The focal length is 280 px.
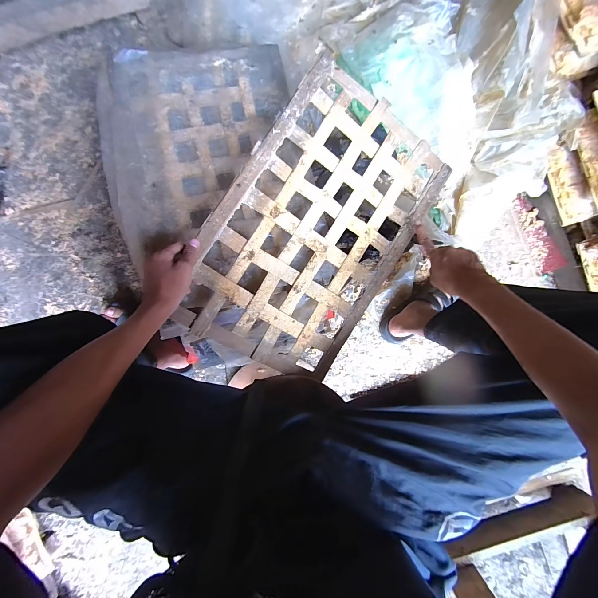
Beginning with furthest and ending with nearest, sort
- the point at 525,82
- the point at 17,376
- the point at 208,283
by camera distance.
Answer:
the point at 525,82 > the point at 208,283 > the point at 17,376

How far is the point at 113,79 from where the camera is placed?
0.52 metres

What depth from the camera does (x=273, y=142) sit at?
0.47 metres

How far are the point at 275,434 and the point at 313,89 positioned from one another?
558 mm

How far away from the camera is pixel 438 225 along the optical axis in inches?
28.64

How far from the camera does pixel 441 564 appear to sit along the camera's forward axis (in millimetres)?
343

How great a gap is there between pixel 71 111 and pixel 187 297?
2.363ft

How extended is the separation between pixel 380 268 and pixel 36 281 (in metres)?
0.89

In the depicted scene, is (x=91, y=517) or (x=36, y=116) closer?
(x=91, y=517)

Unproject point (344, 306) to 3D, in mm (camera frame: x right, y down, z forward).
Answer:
(90, 15, 547)

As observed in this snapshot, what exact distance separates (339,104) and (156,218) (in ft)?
1.25

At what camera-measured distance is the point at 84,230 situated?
766 millimetres

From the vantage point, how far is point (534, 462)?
13.23 inches

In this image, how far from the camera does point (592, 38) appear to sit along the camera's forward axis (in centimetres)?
52.7

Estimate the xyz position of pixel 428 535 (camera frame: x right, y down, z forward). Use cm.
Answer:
(16.1, 29.4, 34.5)

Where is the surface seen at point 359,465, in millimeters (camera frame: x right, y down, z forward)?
(81, 221, 370)

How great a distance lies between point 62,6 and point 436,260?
1023 mm

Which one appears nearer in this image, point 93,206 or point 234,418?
point 234,418

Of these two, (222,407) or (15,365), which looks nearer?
(15,365)

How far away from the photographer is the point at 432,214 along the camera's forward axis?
0.73 meters

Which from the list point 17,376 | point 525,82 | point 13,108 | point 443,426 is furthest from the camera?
point 13,108

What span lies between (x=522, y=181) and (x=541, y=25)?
0.28m

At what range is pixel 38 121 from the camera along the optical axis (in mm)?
754
